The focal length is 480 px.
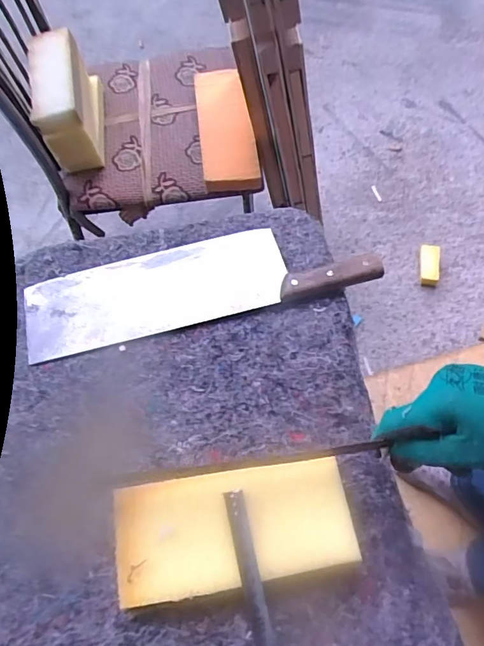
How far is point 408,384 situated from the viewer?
1.17m

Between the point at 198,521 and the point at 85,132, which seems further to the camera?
the point at 85,132

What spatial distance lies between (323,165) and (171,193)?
2.341 ft

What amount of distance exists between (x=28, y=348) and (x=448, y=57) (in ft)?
5.70

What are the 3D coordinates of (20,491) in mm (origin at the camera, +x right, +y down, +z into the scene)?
(-209, 159, 452)

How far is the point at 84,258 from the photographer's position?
575 mm

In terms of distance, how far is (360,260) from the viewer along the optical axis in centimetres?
54.4

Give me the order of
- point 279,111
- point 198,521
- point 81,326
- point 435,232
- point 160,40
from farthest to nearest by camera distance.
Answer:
1. point 160,40
2. point 435,232
3. point 279,111
4. point 81,326
5. point 198,521

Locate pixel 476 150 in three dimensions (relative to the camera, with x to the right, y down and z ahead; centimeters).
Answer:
(71.6, -52.7, 146.4)

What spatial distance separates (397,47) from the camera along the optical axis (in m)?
1.67

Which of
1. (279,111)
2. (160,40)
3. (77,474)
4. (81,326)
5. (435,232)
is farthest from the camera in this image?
(160,40)

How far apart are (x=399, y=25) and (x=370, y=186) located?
2.581 ft

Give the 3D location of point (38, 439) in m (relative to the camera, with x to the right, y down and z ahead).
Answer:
(-0.201, 0.115, 0.474)

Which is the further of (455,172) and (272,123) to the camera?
(455,172)

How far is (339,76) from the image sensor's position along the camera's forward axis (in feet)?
5.45

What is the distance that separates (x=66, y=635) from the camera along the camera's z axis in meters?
0.40

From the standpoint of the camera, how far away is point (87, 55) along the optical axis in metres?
1.74

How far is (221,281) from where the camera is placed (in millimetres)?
556

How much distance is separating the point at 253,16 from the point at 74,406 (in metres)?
0.54

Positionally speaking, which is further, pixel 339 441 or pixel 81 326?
pixel 81 326

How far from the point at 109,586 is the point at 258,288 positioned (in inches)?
12.81

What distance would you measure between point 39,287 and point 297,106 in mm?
515

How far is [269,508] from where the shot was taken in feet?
1.36
